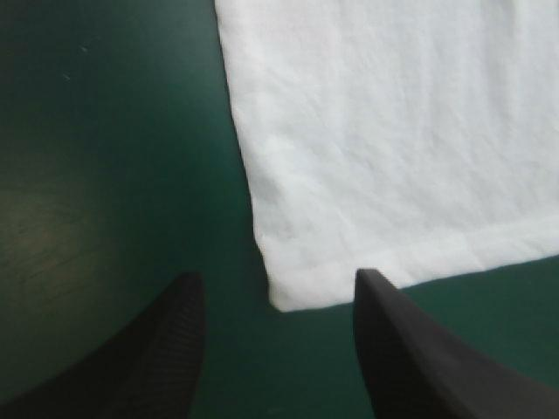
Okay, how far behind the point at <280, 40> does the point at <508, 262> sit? Approx. 1.2 in
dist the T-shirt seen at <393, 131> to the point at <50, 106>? Approx. 5.6 in
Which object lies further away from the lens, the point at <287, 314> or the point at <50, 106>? The point at <287, 314>
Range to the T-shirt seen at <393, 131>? Approx. 7.6 in
